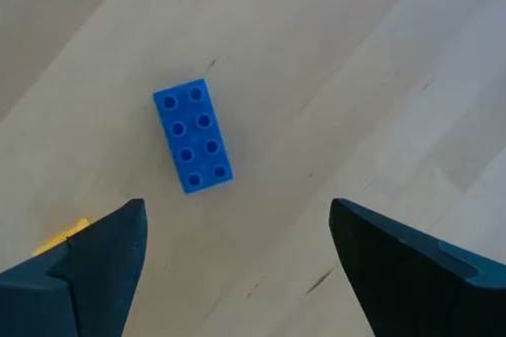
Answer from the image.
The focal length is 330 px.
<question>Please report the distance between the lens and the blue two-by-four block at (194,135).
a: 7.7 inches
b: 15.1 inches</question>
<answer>a</answer>
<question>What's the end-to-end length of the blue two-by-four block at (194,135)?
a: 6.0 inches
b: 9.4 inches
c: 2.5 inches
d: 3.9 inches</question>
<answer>c</answer>
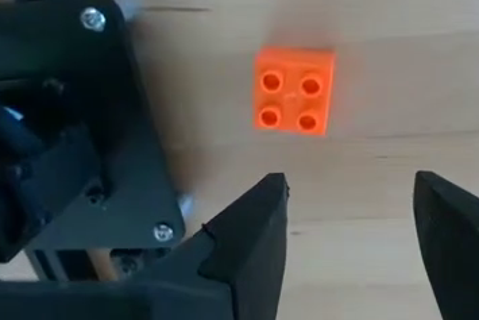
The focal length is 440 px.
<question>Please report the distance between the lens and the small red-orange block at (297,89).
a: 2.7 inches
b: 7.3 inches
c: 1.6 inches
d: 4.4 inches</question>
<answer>b</answer>
